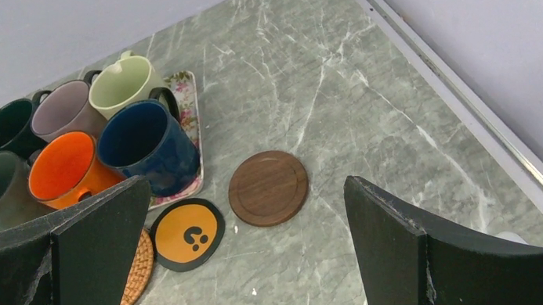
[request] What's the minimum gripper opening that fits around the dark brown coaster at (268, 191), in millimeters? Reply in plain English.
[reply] To fit around the dark brown coaster at (268, 191), the fingers should spread 89 millimeters.
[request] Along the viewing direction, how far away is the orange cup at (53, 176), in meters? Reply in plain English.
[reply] The range from the camera to the orange cup at (53, 176) is 0.393 meters.
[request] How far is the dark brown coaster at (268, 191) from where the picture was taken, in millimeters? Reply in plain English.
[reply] The dark brown coaster at (268, 191) lies at roughly 369 millimeters from the camera.
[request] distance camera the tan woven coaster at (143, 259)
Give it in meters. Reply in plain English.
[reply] The distance between the lens and the tan woven coaster at (143, 259) is 0.368 meters.
